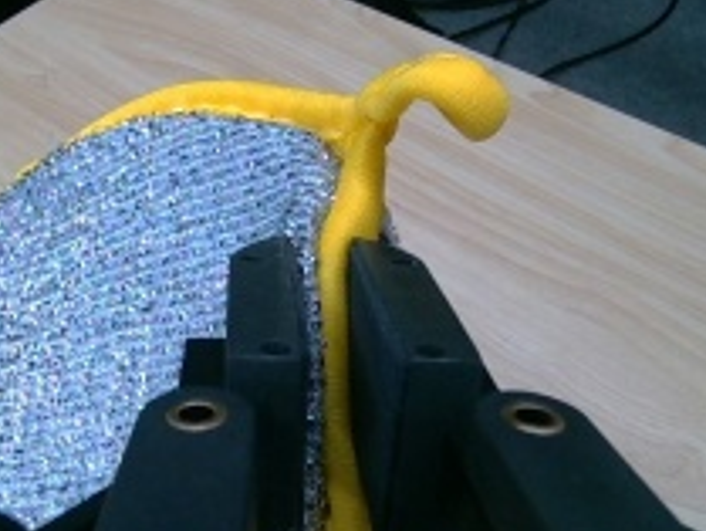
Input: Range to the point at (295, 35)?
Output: Looks like 46.9 centimetres.
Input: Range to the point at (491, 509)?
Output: Looks like 6.9 centimetres.
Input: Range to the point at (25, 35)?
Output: Looks like 48.0 centimetres.
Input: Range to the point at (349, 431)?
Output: Looks like 9.6 centimetres.
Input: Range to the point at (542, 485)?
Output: Looks like 6.4 centimetres.
